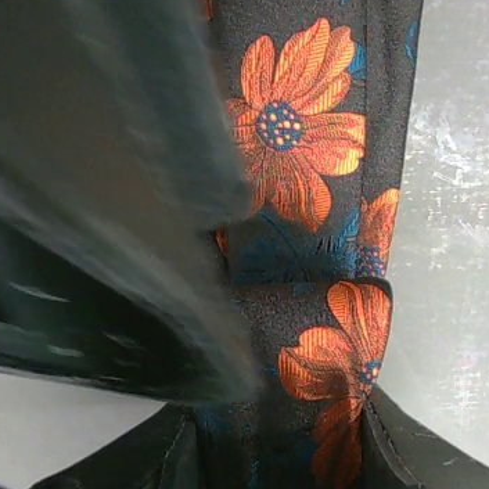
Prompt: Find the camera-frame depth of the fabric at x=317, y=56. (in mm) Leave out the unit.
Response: 102

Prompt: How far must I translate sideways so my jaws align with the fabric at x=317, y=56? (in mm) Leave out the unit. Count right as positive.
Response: 6

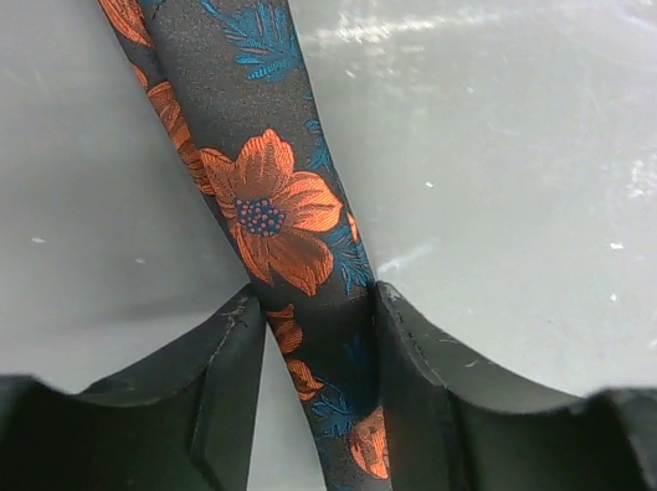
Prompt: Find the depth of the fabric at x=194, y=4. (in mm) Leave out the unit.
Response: 104

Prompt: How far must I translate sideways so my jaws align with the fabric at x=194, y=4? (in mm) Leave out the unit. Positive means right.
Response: -27

